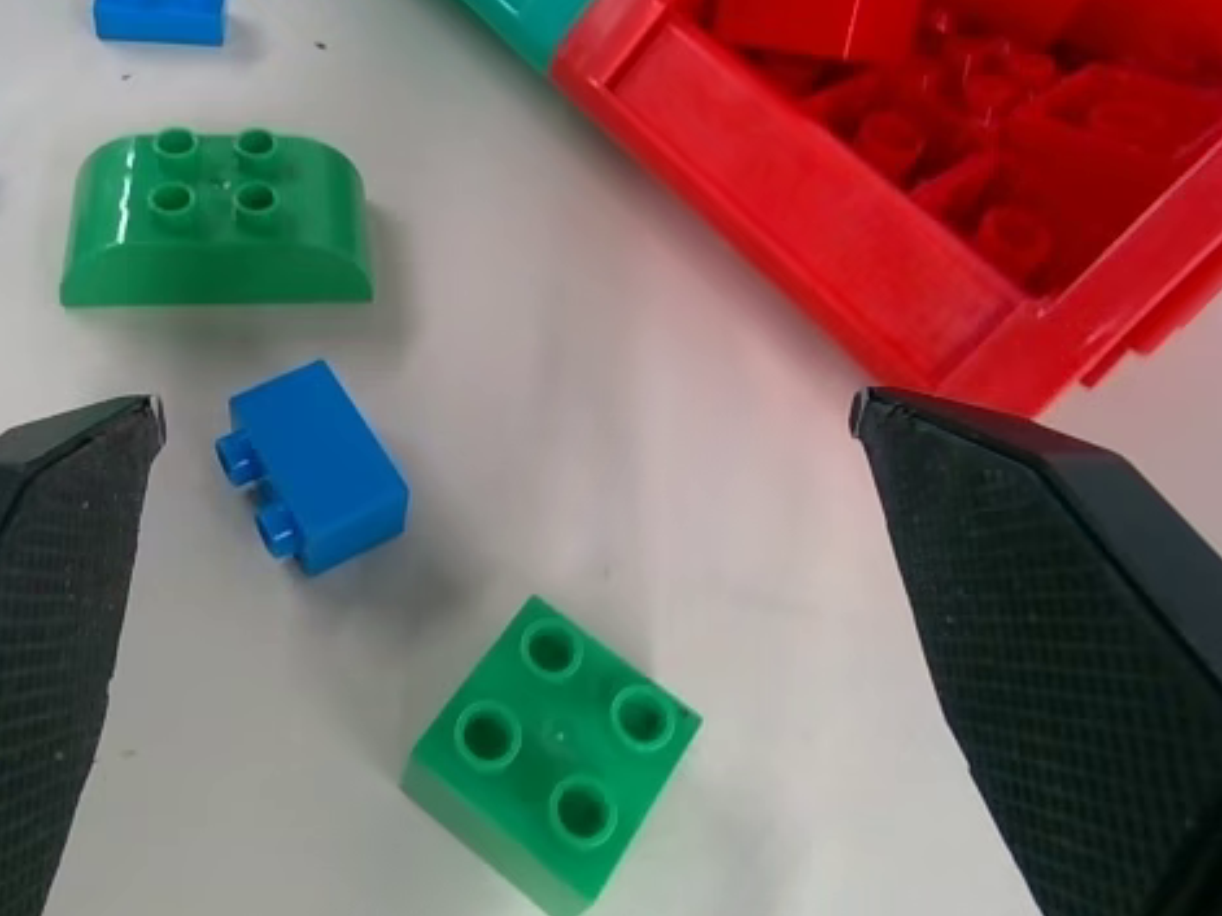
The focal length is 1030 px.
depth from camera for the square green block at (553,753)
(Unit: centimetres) Approx. 14.7cm
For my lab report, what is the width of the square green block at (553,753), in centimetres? Approx. 3.1cm
